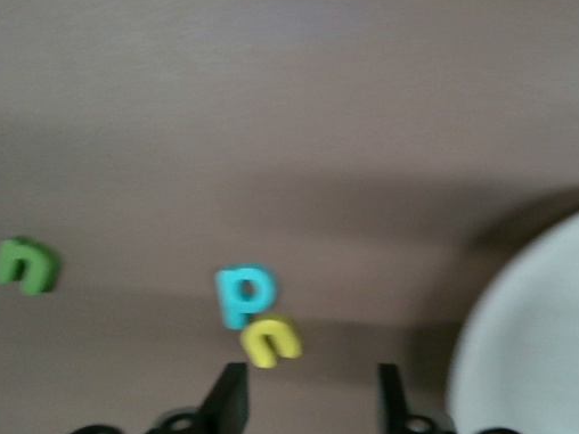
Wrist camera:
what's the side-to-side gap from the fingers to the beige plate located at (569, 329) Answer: right 12.6 centimeters
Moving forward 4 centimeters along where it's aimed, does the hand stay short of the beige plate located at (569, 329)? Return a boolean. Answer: true
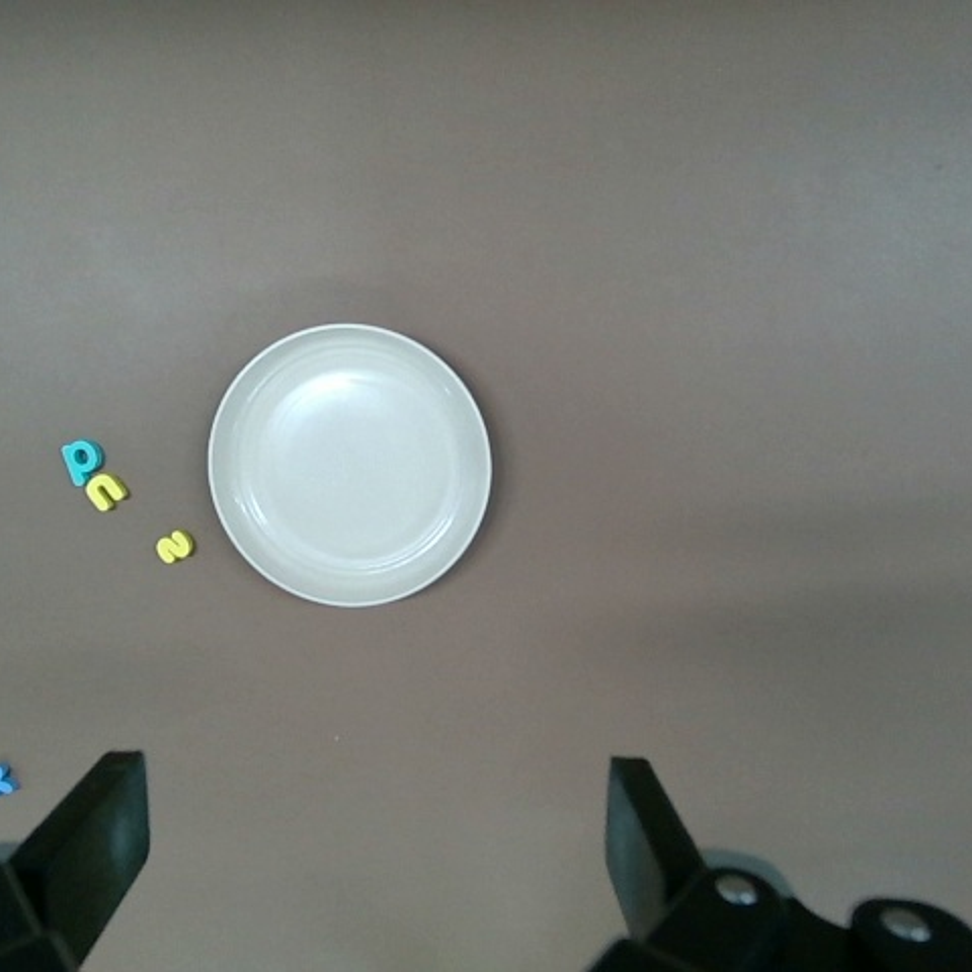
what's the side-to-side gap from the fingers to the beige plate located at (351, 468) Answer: left 4.7 centimeters
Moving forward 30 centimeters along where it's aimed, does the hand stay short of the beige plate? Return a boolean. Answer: true
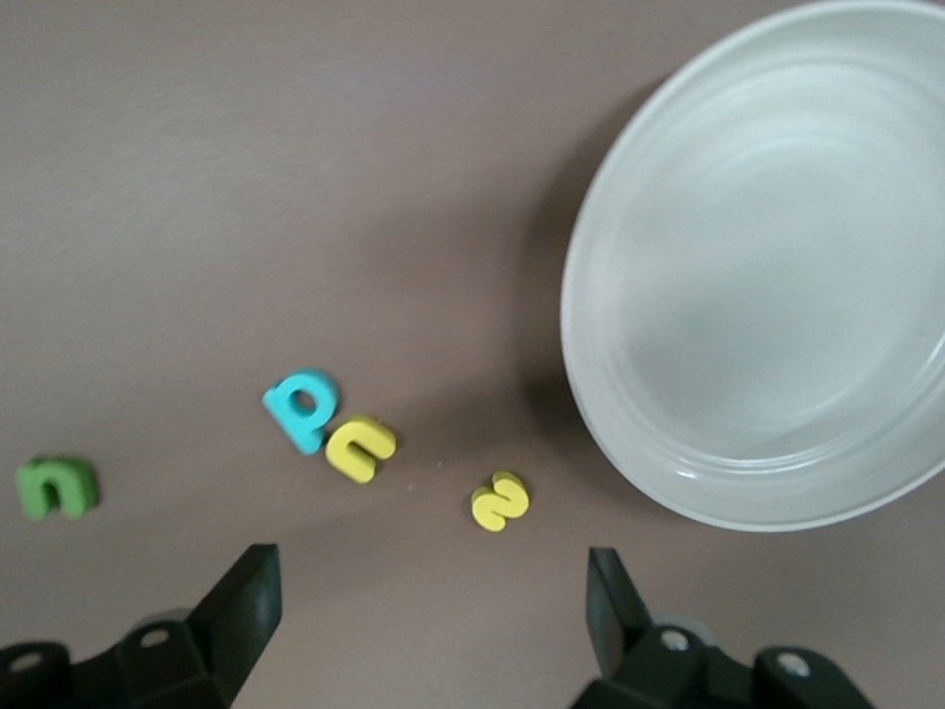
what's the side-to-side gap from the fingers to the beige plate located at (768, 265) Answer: right 12.9 centimeters
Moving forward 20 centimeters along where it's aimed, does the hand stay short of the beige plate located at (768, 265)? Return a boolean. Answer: false
